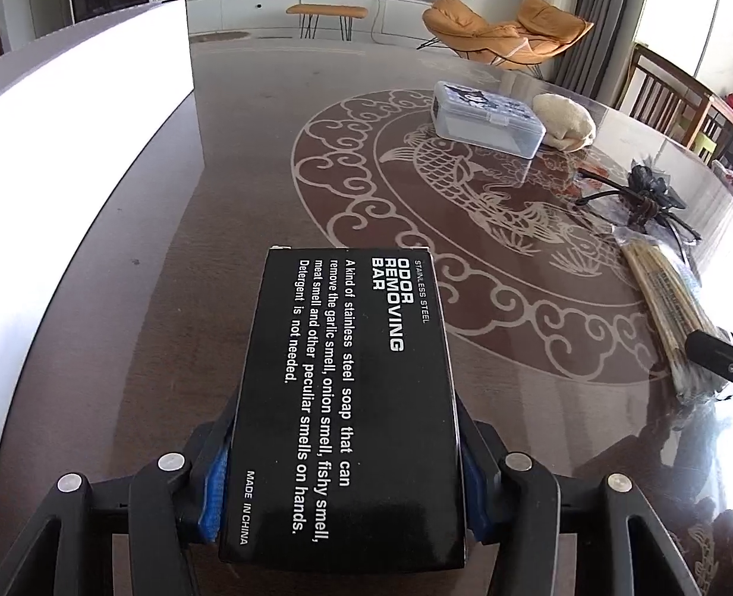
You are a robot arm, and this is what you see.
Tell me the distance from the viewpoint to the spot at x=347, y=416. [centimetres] Around 8.8 centimetres.
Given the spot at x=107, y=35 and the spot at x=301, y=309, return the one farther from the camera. The spot at x=107, y=35.
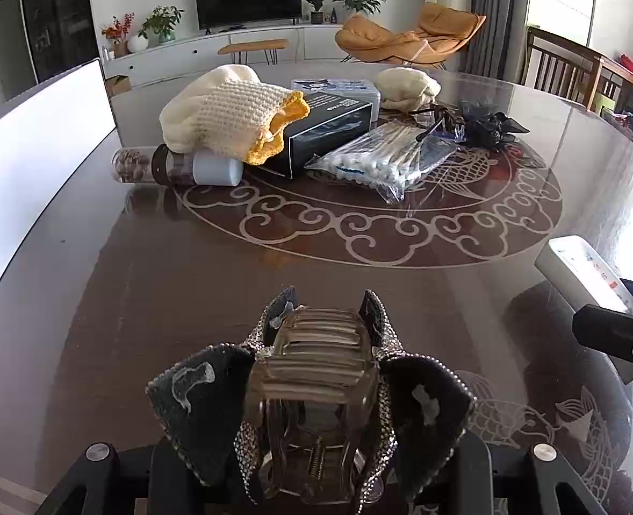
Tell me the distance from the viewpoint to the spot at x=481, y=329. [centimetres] Around 13.8 centimetres.
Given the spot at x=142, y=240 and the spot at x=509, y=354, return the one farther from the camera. The spot at x=142, y=240.
